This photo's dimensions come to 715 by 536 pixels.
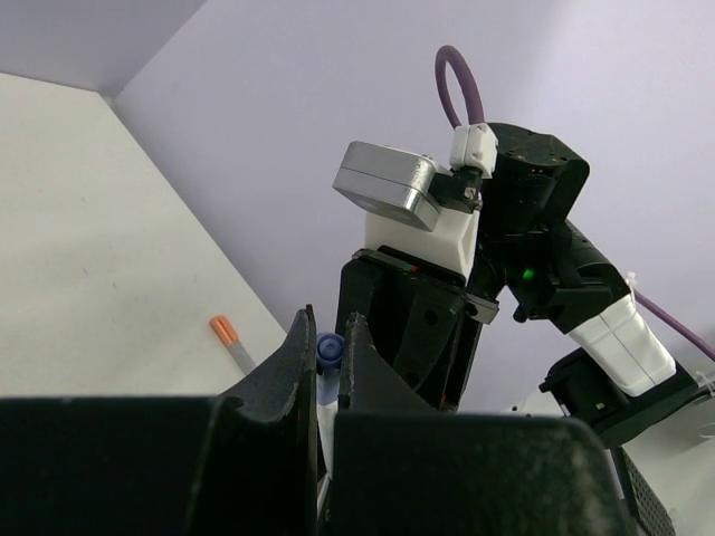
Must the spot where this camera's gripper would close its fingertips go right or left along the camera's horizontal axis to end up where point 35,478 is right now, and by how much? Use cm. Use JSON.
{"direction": "left", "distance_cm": 1.7}

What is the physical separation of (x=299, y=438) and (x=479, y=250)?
239 mm

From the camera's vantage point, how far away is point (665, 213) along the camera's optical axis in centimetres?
70.7

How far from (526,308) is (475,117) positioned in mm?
158

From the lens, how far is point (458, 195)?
0.180 metres

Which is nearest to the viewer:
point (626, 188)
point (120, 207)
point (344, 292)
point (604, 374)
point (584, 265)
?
point (344, 292)

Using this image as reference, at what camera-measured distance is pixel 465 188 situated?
0.587 feet

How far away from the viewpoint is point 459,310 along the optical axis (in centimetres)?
20.0

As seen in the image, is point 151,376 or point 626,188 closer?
point 151,376

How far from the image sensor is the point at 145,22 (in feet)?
2.225

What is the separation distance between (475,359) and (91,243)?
645 mm

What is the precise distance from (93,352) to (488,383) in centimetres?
65.4

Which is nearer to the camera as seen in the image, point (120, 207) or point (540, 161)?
point (540, 161)

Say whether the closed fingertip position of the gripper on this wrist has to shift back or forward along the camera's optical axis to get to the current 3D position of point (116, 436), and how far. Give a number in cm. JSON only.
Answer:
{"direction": "back", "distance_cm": 11.7}

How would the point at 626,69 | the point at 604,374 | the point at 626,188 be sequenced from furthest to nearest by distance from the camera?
the point at 626,188, the point at 626,69, the point at 604,374

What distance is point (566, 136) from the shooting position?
2.300 ft

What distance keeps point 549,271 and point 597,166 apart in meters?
0.524

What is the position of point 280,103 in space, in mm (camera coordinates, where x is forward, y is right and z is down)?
(751, -129, -289)

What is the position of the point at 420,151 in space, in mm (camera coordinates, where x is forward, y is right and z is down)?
(736, 109, -201)

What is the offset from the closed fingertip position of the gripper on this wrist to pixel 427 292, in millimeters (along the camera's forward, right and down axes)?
(55, 39, -8)

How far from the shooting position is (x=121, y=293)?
0.522 metres

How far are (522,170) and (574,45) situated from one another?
1.896 ft

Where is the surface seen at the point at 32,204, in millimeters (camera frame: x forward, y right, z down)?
(490, -366, -75)

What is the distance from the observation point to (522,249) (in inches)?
11.67

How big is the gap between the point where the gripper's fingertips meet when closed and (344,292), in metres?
0.075

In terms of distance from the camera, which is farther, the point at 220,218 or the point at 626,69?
the point at 220,218

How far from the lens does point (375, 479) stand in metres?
0.031
